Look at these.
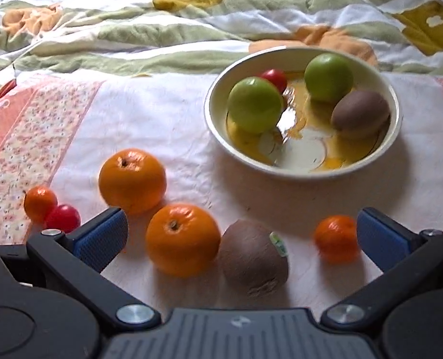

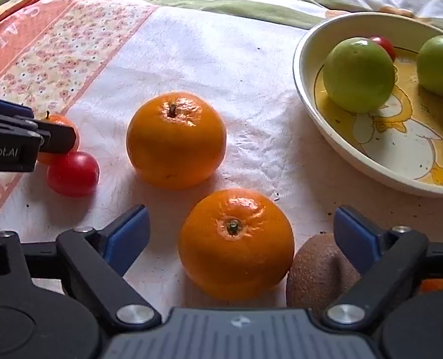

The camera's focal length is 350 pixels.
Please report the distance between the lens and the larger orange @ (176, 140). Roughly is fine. 0.20 m
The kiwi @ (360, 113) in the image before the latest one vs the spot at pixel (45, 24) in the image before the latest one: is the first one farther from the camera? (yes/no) No
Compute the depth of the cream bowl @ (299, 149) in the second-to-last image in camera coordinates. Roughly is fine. 0.34 m
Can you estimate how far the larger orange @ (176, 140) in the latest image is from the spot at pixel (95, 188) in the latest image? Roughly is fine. 0.07 m
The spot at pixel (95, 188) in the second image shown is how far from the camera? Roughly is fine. 0.23 m
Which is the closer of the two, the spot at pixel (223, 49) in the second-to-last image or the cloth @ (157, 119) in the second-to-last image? The cloth @ (157, 119) in the second-to-last image
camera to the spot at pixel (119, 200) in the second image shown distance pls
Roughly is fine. 0.22 m
